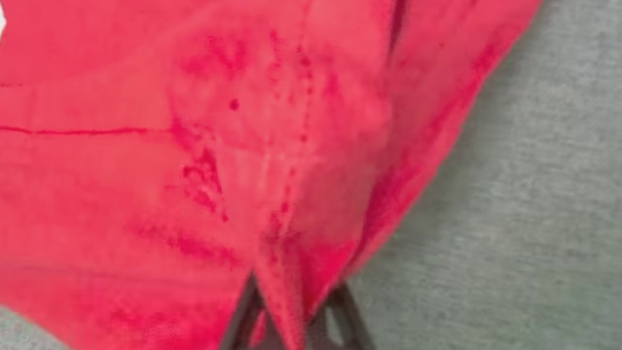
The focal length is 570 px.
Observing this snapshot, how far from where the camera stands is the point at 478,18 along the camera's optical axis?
0.454ft

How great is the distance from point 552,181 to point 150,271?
0.104 meters

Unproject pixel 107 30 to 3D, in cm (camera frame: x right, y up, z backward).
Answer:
(-5.8, 4.1, -16.3)

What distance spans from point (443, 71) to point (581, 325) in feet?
0.220

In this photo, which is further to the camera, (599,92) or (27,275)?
(27,275)

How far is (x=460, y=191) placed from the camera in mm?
137

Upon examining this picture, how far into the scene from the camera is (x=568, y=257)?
0.130 metres

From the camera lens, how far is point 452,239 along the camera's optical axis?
136 millimetres

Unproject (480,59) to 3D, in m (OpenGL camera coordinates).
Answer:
(0.039, 0.027, -0.137)

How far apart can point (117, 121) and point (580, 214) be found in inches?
4.71

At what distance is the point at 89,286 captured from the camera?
0.507 ft

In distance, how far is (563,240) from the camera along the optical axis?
0.427 feet

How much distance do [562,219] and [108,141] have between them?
118 millimetres

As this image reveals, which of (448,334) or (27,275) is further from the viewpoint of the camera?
(27,275)

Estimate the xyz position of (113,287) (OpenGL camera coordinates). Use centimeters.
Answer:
(-5.5, -3.1, -15.3)

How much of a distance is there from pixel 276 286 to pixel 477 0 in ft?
0.292

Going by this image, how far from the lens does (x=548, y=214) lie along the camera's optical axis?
13.2 cm

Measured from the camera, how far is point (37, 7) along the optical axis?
169mm

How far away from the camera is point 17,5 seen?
17.1 cm

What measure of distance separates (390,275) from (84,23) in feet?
0.369
